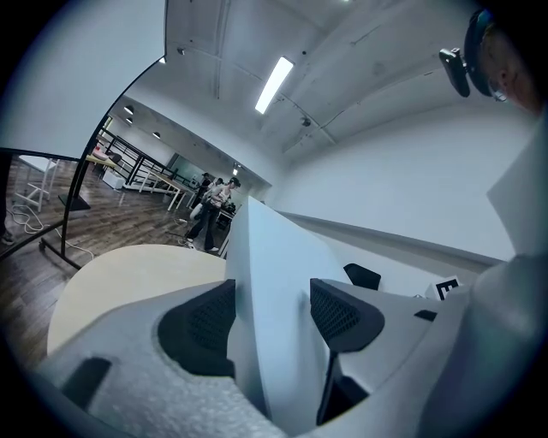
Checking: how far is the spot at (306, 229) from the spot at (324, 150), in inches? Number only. 66.7
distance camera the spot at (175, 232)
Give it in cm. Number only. 226.2
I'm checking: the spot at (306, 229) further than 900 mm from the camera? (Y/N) Y
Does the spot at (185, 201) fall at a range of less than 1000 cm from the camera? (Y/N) Y
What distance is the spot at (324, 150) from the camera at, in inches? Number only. 92.1
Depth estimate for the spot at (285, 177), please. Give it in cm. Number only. 350.2
